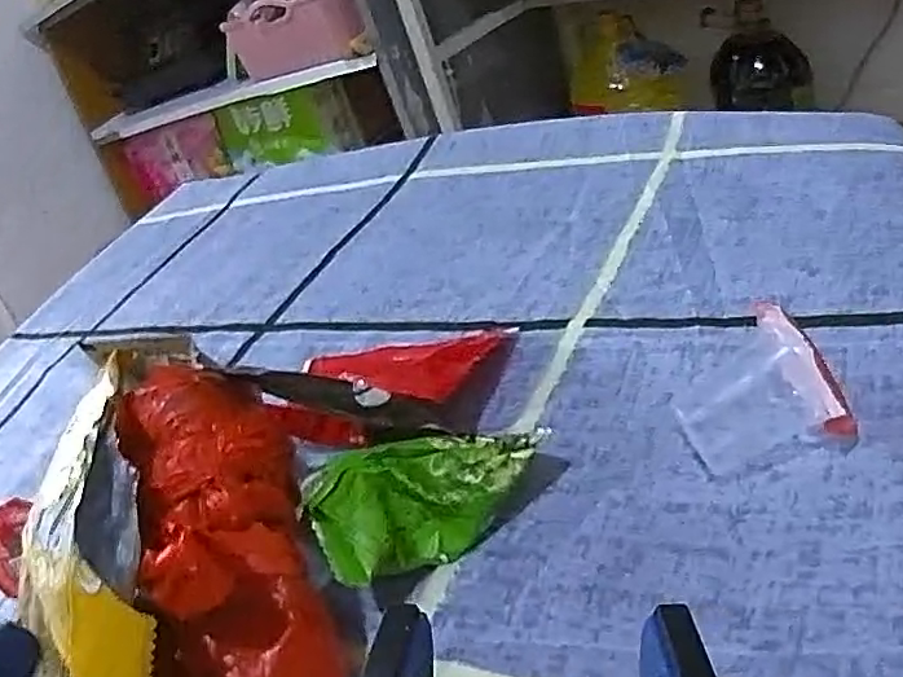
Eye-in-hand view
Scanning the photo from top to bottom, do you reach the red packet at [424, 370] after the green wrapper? no
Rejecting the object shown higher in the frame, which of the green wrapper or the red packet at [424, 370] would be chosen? the green wrapper
